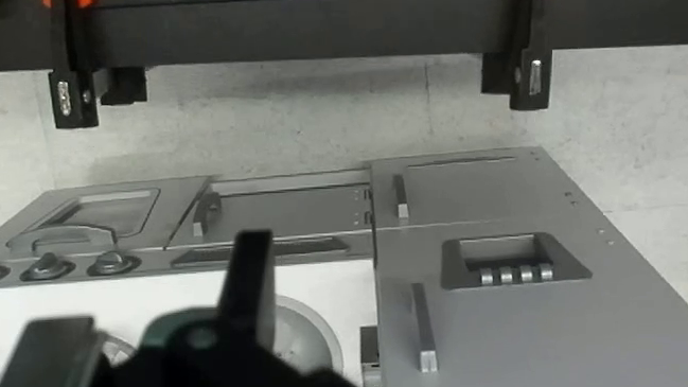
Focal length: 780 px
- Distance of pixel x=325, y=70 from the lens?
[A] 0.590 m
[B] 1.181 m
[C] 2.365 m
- B
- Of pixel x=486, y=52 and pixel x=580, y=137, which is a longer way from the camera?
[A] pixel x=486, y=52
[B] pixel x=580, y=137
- B
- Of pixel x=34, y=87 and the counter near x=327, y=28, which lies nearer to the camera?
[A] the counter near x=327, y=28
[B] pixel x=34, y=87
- A
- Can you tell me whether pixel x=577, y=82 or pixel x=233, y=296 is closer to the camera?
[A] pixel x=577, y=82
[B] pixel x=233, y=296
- B
